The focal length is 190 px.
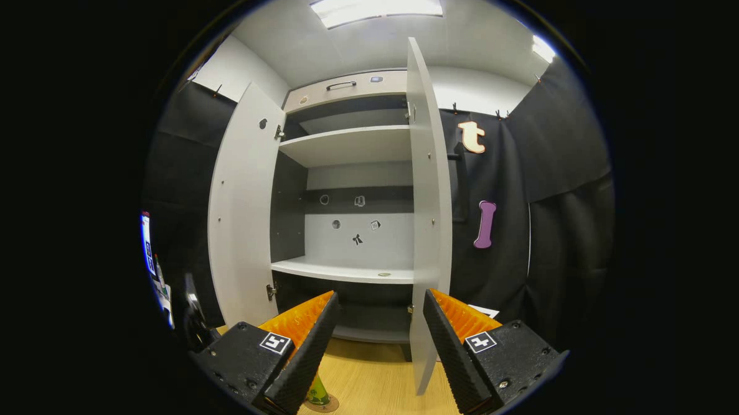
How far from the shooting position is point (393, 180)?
751mm

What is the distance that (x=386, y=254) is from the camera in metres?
0.722

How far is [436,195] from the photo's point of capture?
0.219 m

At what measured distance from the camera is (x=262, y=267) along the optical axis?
0.482 metres

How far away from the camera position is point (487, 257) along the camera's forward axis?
2.833ft

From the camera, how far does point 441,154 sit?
21.1cm

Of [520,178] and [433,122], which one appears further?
[520,178]

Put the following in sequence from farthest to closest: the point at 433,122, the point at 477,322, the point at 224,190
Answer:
the point at 224,190 > the point at 433,122 > the point at 477,322

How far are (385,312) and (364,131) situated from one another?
0.678 metres

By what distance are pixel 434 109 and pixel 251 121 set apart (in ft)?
1.608

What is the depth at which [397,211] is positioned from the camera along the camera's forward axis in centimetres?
73.5

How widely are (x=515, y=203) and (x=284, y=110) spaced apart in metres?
1.298

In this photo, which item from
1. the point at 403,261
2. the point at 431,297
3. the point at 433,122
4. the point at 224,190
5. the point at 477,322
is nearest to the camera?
the point at 477,322

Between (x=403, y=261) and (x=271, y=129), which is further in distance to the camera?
(x=403, y=261)

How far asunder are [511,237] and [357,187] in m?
0.923

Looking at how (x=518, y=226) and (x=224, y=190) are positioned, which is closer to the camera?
(x=224, y=190)

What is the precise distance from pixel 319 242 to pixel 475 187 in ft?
2.860

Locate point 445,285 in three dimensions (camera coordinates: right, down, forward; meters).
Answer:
(0.085, 0.098, 0.181)

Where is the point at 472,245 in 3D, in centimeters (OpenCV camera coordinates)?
(55.7, 21.8, 88.4)

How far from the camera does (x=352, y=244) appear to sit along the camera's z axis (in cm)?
75.9

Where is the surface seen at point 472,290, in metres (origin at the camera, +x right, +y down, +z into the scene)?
(0.586, 0.517, 0.849)

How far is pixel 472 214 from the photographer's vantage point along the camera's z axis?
0.902 m

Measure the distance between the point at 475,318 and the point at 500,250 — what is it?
3.430 ft
